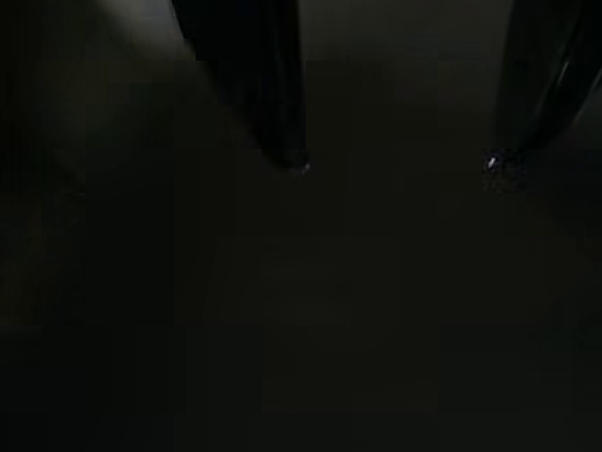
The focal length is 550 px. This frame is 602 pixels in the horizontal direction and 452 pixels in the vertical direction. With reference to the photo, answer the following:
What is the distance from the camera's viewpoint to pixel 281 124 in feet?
0.305

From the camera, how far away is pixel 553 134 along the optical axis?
88 mm

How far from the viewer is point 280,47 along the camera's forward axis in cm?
8.2

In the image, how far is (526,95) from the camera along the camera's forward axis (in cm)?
8.8

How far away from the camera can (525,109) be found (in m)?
0.089
